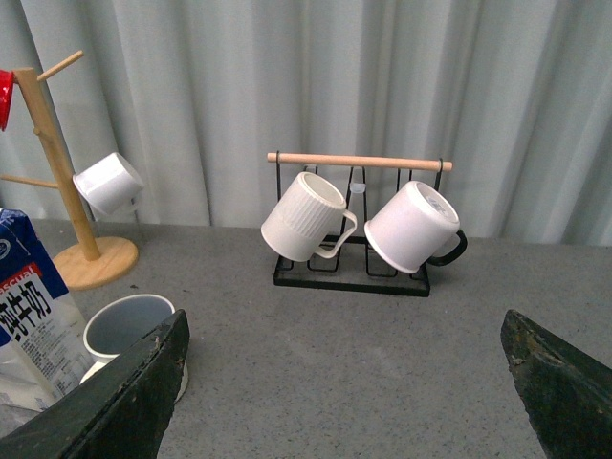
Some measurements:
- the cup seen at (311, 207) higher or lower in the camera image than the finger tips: Higher
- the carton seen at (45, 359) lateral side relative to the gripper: Left
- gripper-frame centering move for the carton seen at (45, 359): Left: 24.0 cm and down: 19.3 cm
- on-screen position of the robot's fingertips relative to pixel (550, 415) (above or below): Above
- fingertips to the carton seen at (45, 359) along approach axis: 15.7 cm
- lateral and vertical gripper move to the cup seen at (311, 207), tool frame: Left: 0.4 cm and down: 13.8 cm
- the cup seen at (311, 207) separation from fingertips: 37.5 cm
